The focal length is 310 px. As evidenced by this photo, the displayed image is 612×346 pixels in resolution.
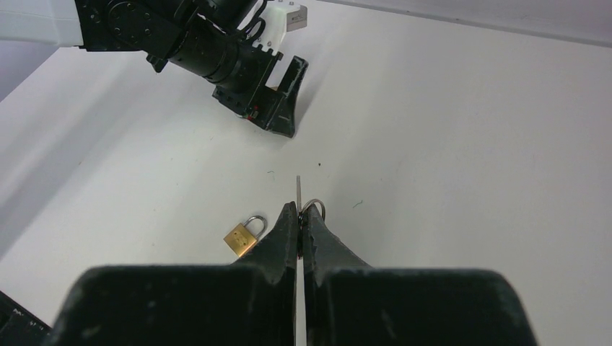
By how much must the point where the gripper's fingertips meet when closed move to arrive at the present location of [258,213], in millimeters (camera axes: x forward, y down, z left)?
(285, 37, 63)

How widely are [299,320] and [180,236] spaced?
40.4 cm

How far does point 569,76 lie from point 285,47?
1.520 feet

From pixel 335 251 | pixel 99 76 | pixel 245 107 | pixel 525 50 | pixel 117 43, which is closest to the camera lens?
pixel 335 251

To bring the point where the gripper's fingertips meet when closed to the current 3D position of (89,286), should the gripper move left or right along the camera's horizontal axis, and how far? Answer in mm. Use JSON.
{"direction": "left", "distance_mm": 21}

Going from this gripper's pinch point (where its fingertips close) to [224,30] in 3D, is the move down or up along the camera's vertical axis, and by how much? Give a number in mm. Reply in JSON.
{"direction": "up", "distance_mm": 172}

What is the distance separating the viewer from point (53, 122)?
57.3cm

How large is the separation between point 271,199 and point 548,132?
39.8 cm

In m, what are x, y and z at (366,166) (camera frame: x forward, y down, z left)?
(0.445, -0.010, -0.089)

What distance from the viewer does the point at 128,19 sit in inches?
10.48

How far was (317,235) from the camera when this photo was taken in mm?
100

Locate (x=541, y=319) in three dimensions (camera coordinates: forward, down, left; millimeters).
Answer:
(331, 156, -254)

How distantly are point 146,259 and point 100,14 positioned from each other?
0.999 feet

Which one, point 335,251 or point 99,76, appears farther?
point 99,76

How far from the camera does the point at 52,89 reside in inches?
24.36

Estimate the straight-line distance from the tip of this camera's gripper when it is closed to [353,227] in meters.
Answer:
0.270

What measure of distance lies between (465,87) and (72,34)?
0.501 m

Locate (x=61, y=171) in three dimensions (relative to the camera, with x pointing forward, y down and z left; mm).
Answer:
(517, -4, 406)

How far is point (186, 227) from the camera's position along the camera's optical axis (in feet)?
1.438

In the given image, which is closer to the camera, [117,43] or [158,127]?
[117,43]

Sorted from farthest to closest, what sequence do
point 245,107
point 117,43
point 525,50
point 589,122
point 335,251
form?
point 525,50
point 589,122
point 245,107
point 117,43
point 335,251

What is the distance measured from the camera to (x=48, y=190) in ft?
1.644

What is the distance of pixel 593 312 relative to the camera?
0.329 metres

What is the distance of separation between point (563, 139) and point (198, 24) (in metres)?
0.486

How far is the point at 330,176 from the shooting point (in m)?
0.446

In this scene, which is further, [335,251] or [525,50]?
[525,50]

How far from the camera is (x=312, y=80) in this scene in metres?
0.537
